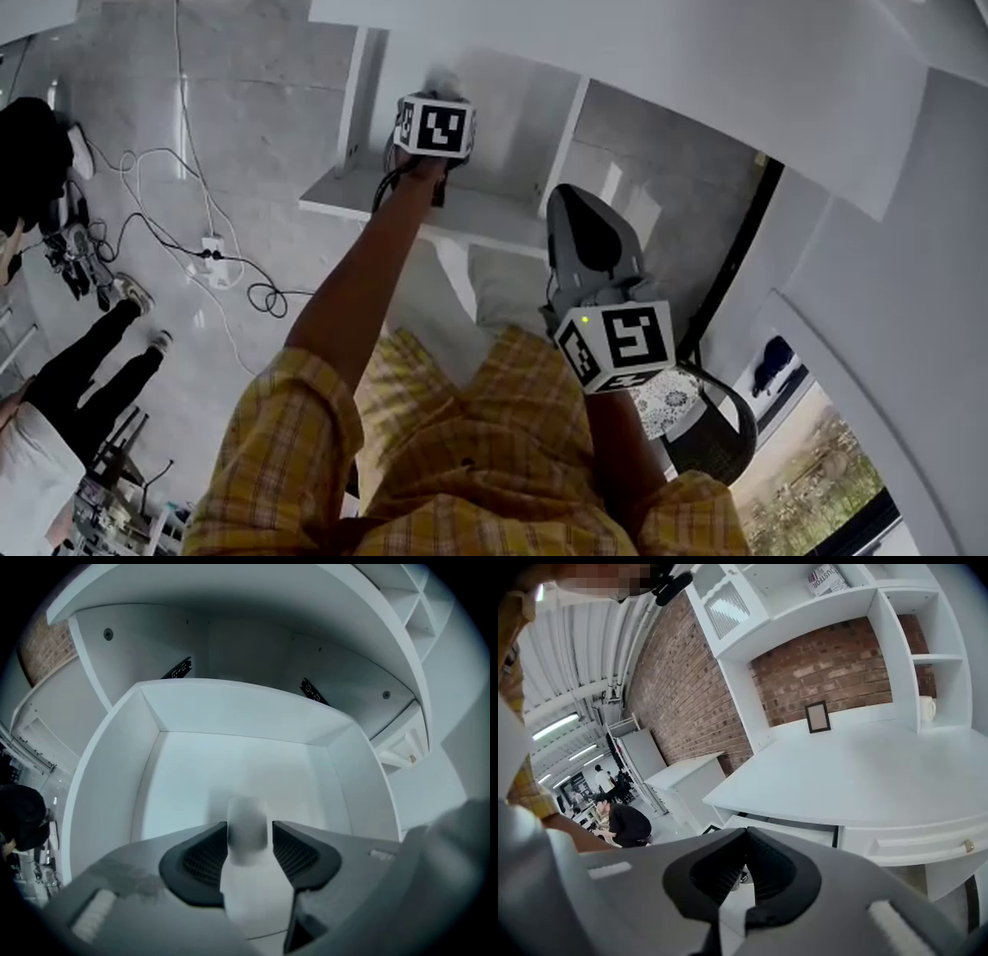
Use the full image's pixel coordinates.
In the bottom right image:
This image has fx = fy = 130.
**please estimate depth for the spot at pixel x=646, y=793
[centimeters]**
195.0 cm.

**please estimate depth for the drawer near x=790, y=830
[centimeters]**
32.5 cm.

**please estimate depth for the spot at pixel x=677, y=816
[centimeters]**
140.6 cm.

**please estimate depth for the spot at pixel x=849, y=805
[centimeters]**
17.6 cm.

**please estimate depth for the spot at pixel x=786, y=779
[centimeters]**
32.9 cm.

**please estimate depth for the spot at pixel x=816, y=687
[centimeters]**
58.2 cm.

